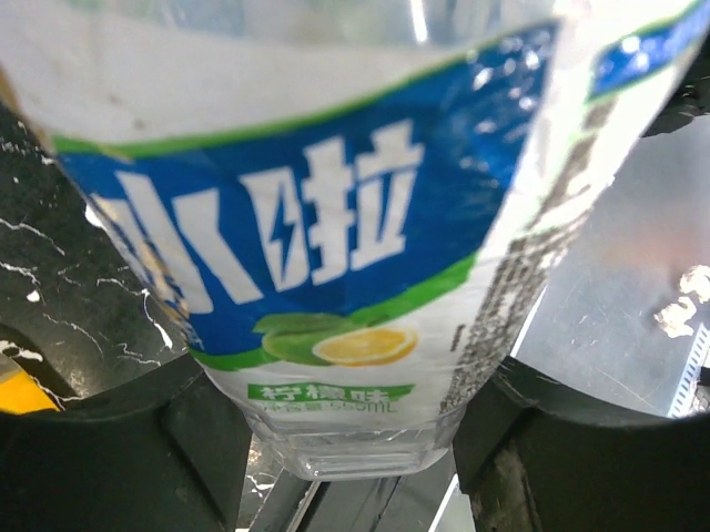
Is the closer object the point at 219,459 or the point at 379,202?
the point at 379,202

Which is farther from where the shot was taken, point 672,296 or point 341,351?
point 672,296

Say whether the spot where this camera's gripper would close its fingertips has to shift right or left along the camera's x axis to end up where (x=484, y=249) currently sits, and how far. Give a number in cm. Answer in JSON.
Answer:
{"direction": "right", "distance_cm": 1.8}

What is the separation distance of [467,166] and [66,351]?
10.87 inches

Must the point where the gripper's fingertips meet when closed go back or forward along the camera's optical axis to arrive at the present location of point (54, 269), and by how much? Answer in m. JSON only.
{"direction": "forward", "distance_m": 0.093}

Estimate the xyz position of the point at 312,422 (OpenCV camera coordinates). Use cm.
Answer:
(-1.0, 3.3, 9.4)

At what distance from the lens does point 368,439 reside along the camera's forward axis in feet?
0.34

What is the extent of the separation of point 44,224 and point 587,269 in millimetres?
499

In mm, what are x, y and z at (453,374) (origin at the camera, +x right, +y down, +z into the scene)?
(17, 19, 77)

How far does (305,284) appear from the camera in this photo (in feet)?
0.19

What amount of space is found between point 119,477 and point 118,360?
0.23 metres

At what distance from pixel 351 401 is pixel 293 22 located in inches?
2.59

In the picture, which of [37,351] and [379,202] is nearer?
[379,202]

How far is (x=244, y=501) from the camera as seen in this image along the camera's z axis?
12.00 inches

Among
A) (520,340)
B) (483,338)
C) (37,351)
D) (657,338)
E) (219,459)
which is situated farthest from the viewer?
(657,338)

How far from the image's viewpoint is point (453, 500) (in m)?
0.40

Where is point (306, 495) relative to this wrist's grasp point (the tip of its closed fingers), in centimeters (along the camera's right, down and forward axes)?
(-3.7, 15.6, 18.4)

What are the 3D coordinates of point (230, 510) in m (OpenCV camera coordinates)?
(-0.032, 0.061, 0.109)

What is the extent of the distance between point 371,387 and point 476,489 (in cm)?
4.9

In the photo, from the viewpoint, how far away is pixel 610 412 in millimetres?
70

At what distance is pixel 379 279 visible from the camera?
0.06 m

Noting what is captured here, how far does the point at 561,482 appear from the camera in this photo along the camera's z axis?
0.06 meters

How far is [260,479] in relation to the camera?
310mm

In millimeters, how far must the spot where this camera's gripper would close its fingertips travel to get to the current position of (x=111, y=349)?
184

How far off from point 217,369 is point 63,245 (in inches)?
8.72

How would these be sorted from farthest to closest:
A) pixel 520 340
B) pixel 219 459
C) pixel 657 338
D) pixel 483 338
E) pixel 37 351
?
pixel 657 338, pixel 520 340, pixel 37 351, pixel 219 459, pixel 483 338

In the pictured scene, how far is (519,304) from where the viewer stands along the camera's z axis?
6.5cm
